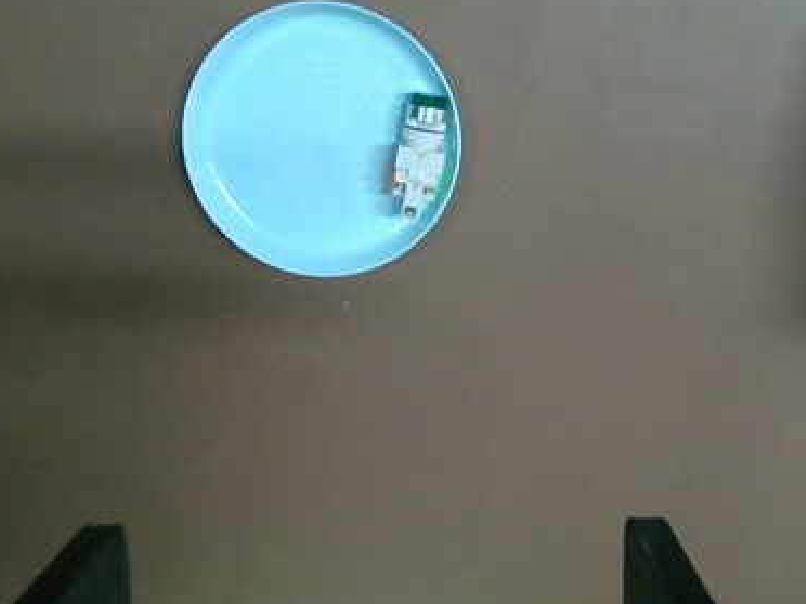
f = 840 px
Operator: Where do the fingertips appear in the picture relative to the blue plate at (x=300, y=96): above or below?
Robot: below
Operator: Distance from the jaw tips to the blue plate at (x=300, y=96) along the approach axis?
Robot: 16.2 inches
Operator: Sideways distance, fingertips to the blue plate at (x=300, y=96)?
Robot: left 3.2 inches
